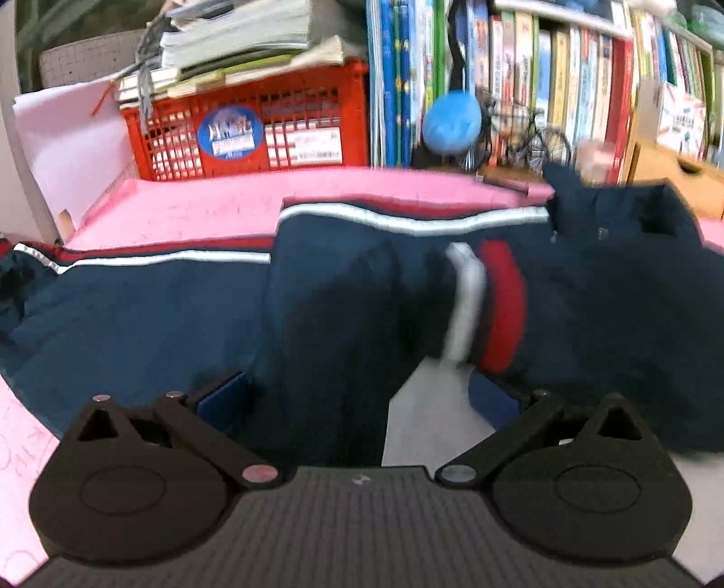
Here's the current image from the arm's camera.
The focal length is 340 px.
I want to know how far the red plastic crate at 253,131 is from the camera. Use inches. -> 14.9 in
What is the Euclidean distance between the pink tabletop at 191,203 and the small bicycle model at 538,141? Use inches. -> 16.9 in
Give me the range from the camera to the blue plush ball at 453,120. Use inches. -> 12.7 in
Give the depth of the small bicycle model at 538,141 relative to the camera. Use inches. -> 14.0 in
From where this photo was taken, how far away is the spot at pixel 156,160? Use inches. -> 16.5 in
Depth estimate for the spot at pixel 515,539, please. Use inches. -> 1.6 in
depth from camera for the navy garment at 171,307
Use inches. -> 7.7 in
